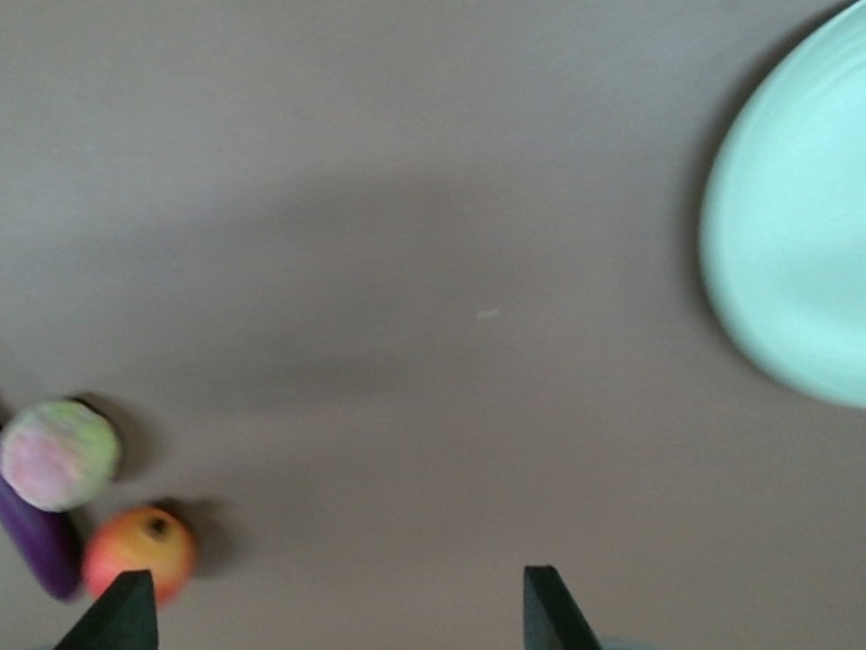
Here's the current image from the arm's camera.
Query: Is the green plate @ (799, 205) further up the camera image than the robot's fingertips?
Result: Yes.
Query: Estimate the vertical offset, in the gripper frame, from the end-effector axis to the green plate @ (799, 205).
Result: It's 12.0 cm up.
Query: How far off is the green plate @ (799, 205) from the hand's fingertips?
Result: The gap is 33.9 cm.
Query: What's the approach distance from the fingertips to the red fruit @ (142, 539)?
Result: Approximately 27.4 cm.
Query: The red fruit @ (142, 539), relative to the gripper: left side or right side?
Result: Left!
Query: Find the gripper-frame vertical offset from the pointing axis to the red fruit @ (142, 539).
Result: Go 10.7 cm down.
